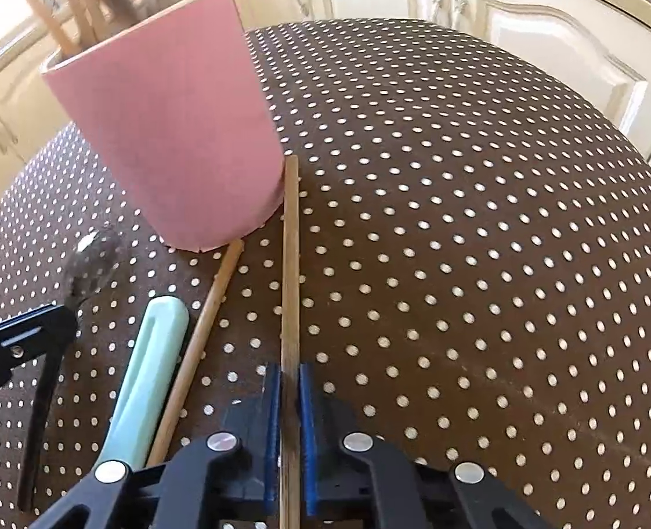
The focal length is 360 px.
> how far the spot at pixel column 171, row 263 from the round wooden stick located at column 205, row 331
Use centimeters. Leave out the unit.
5
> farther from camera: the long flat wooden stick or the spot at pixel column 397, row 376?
long flat wooden stick
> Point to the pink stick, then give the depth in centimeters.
Pink stick not found.
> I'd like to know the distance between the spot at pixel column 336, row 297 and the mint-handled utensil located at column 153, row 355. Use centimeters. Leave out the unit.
8
